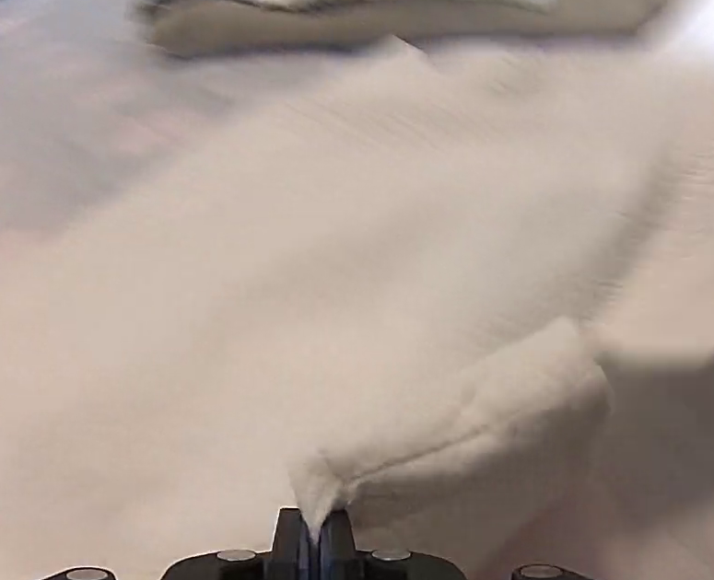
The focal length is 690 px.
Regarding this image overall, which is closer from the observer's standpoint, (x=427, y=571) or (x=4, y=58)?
(x=427, y=571)

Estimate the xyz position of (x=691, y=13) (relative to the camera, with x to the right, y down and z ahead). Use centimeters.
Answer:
(33.0, -28.0, 58.4)

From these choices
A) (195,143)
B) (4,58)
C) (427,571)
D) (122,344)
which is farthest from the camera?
(4,58)

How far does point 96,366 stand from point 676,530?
28.2 centimetres

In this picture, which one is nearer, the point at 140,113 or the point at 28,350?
the point at 28,350

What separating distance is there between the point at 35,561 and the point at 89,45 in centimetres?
76.3

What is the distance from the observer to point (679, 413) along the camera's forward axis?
10.73 inches

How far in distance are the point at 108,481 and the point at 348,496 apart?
182 millimetres

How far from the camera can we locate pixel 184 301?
0.355 metres

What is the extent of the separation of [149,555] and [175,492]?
0.031 meters

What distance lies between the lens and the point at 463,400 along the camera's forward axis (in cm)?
15.4

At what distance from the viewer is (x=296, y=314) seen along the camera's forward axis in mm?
341

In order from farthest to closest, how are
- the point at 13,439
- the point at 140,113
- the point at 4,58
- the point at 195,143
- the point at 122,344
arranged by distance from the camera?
1. the point at 4,58
2. the point at 140,113
3. the point at 195,143
4. the point at 122,344
5. the point at 13,439

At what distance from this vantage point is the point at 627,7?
0.574 m

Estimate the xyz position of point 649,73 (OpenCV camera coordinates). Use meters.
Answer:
(0.247, -0.187, 0.525)

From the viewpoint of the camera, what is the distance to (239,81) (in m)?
0.625

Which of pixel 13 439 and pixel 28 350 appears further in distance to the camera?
pixel 28 350

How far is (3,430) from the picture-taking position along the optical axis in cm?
30.7

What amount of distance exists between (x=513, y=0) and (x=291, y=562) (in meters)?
0.588

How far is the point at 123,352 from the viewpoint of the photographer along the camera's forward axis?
0.337 m

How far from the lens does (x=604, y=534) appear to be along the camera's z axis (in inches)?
9.32

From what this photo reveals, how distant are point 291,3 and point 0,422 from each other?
470 mm

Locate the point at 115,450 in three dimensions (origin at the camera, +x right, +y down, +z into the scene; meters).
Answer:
(-0.109, 0.071, 0.291)
